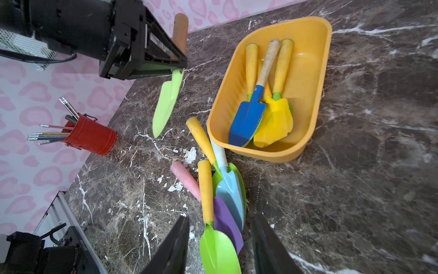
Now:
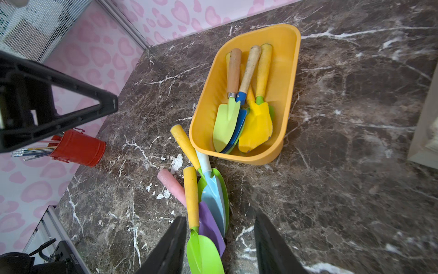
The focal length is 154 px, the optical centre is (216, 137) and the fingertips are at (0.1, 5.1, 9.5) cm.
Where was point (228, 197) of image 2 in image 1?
[245, 194]
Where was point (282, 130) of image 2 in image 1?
[310, 128]
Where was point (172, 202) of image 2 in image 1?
[184, 195]
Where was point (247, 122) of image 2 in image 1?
[264, 117]
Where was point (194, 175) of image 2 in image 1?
[208, 169]
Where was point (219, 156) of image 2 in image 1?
[240, 150]
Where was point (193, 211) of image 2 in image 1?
[207, 205]
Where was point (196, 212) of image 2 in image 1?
[211, 207]
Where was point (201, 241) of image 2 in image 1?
[216, 237]
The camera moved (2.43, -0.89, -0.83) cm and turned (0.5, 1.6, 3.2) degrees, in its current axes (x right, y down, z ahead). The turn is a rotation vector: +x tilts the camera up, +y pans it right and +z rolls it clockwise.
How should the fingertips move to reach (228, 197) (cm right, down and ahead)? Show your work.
In image 1: (245, 194)
Lens distortion: small
Corrected for the turn = (245, 194) rotated by (-0.5, -1.6, -3.2) degrees = (244, 194)
Parallax in x = 244 - 228 = 16 px
Pixels from centre = 244 - 216 = 28 px
Depth = (focal length * move right - pixels from centre * move ahead) / parallax = (154 * 2.43 - 28 * (-0.83)) / 16 = (374.22 - (-23.24)) / 16 = 397.46 / 16 = 24.8 cm
Right of the camera: about 1.8 cm
Down from the camera: about 9.0 cm
From the fingertips = (right, down, depth) - fingertips = (1.8, 9.0, 24.8) - (0.1, 5.1, 9.5) = (1.7, 3.9, 15.3) cm
Between the fingers? no
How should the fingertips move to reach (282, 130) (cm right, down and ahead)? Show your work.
In image 1: (310, 128)
Lens distortion: small
Corrected for the turn = (310, 128) rotated by (-0.5, -1.6, -3.2) degrees = (304, 124)
Parallax in x = 304 - 282 = 22 px
Pixels from centre = 304 - 216 = 88 px
Depth = (focal length * move right - pixels from centre * move ahead) / parallax = (154 * 2.43 - 88 * (-0.83)) / 22 = (374.22 - (-73.04)) / 22 = 447.26 / 22 = 20.3 cm
Right of the camera = (x - centre x) * depth / focal length = (282 - 216) * 20.3 / 154 = 8.7 cm
Down from the camera = (y - centre y) * depth / focal length = (130 - 137) * 20.3 / 154 = -0.9 cm
From the fingertips = (right, down, depth) - fingertips = (8.7, -0.9, 20.3) - (0.1, 5.1, 9.5) = (8.6, -6.0, 10.8) cm
Between the fingers? no
